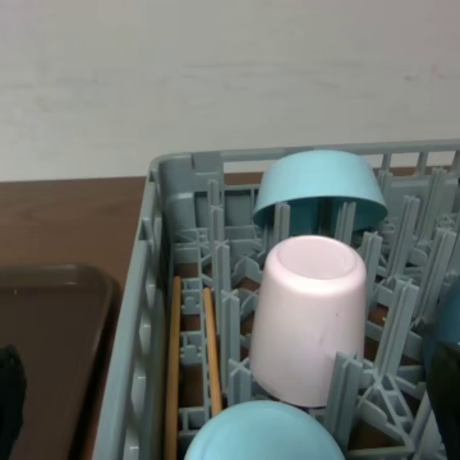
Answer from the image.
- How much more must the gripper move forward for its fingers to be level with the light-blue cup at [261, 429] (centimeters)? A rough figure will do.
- 3 centimeters
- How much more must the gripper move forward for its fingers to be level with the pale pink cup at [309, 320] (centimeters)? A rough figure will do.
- 11 centimeters
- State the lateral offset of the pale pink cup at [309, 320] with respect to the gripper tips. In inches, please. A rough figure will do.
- 2 inches right
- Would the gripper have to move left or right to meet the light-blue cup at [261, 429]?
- right
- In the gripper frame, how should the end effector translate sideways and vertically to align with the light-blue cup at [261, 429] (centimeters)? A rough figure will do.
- 2 centimeters right and 5 centimeters down
